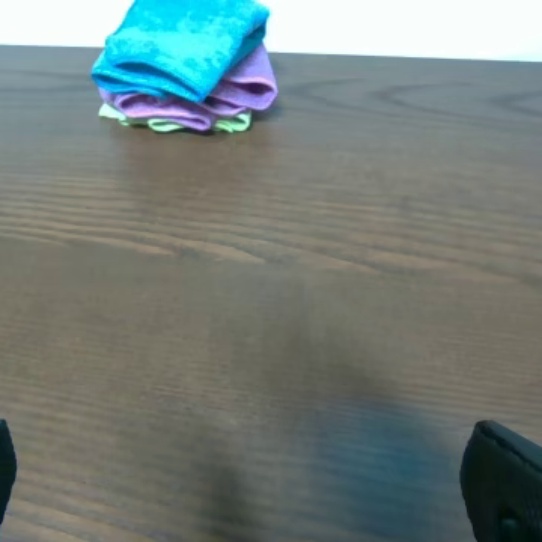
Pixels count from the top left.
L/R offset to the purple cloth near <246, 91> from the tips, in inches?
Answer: Right 0.4 inches
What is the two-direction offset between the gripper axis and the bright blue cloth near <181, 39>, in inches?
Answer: Left 1.7 inches, up 2.7 inches
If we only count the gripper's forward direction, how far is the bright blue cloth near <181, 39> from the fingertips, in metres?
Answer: 0.362 metres
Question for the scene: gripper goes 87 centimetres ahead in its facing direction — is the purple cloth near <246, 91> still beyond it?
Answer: No
